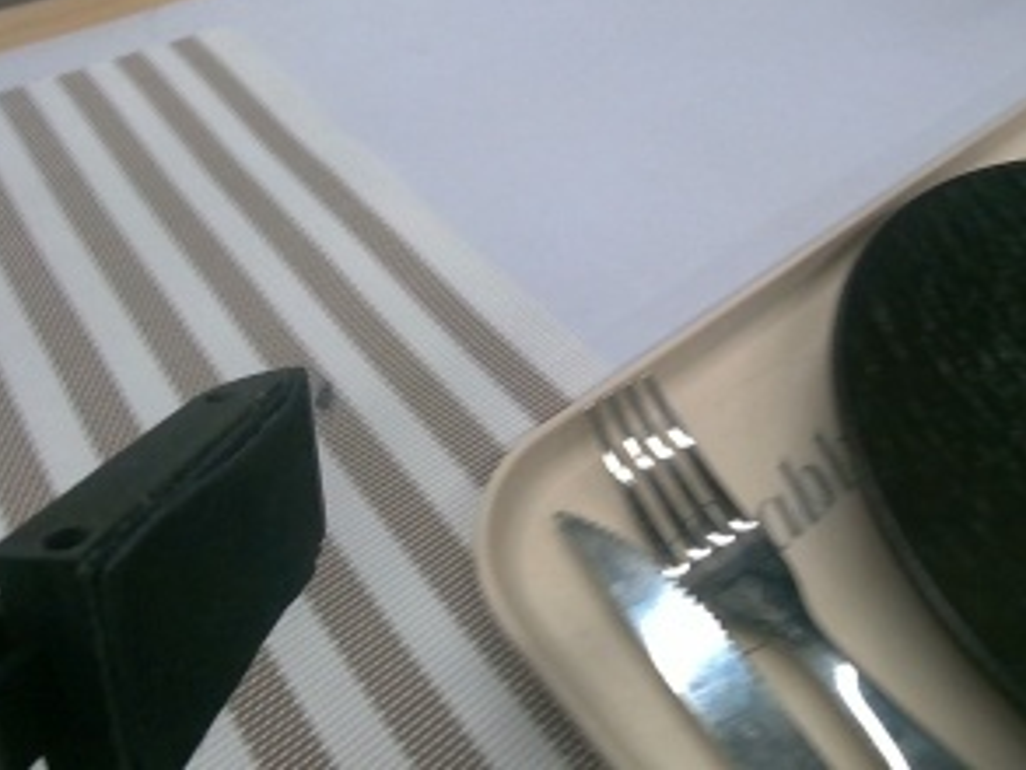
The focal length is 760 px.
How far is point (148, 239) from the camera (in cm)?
24.1
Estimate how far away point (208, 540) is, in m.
0.069
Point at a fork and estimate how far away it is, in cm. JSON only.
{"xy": [716, 551], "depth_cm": 17.2}
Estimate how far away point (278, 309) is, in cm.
22.2
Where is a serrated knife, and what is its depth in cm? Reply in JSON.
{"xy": [709, 673], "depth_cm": 15.2}
